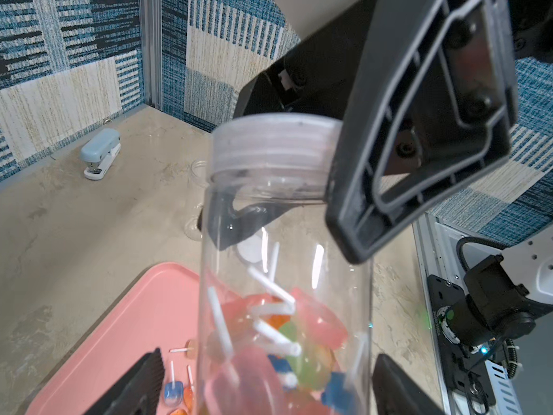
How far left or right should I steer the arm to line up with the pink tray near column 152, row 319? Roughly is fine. Close to 14 centimeters to the left.
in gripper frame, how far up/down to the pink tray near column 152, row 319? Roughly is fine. Shift 17 centimeters down.
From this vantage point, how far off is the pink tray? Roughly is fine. Close to 33 centimeters.
